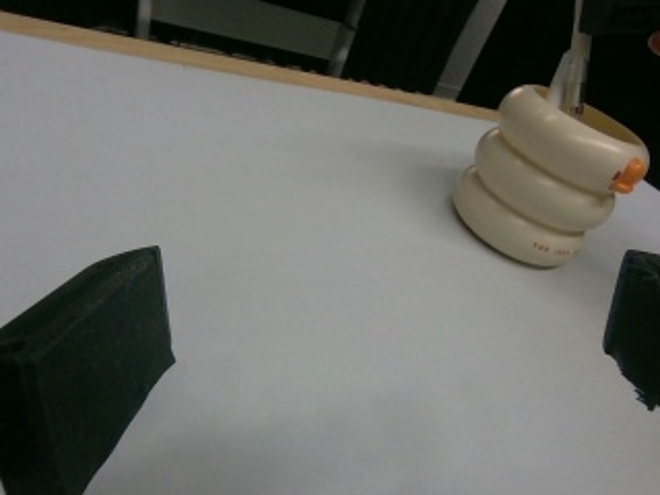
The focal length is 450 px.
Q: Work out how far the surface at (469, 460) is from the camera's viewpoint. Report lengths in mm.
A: Close to 177 millimetres.
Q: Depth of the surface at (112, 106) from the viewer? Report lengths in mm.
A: About 292 millimetres.
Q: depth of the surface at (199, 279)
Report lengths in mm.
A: It's roughly 204 millimetres from the lens.
